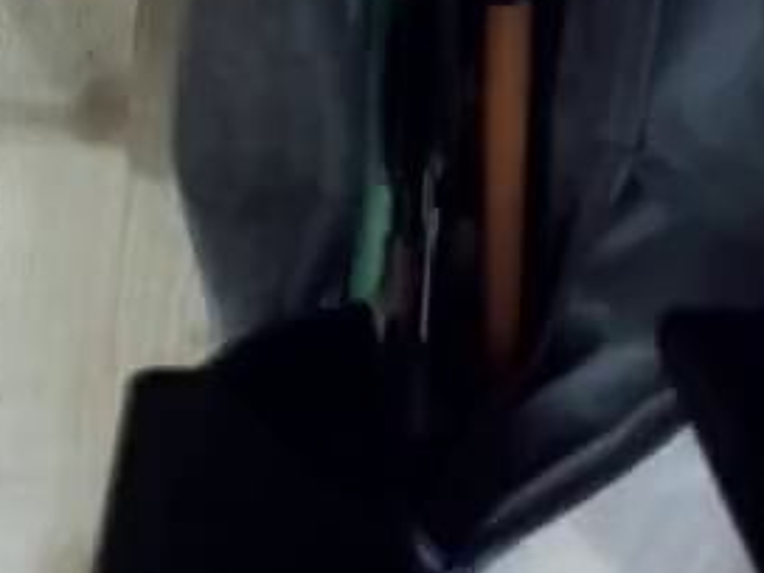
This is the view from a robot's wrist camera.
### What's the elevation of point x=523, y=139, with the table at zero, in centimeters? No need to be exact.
It's 4 centimeters up.

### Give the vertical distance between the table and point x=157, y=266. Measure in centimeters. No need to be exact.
Its height is 0 centimeters.

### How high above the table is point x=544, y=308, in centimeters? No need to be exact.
It's 6 centimeters up.

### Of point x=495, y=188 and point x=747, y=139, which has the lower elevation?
Point x=495, y=188 is lower.

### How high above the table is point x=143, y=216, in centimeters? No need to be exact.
It's 0 centimeters up.

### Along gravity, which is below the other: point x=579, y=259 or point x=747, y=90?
It's point x=579, y=259.

